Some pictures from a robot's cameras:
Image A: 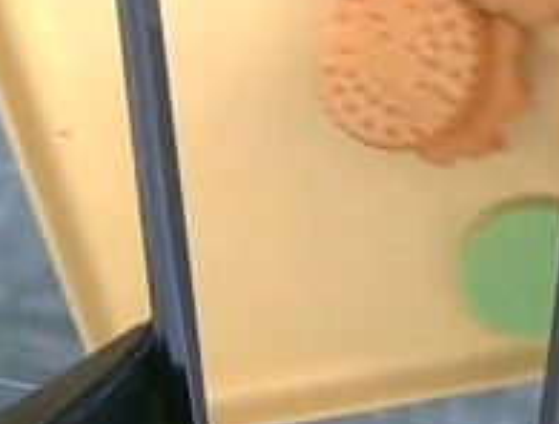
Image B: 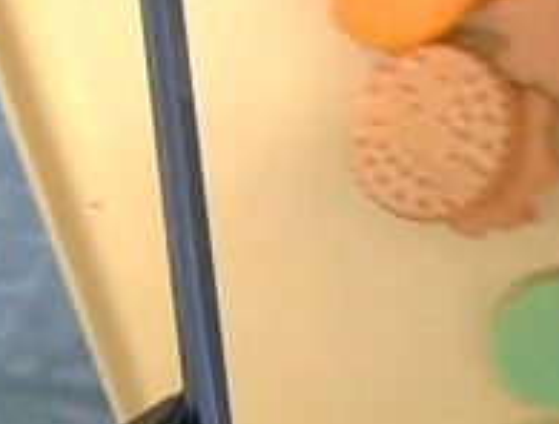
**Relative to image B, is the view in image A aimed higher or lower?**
lower

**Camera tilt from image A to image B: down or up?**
up

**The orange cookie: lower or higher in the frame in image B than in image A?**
lower

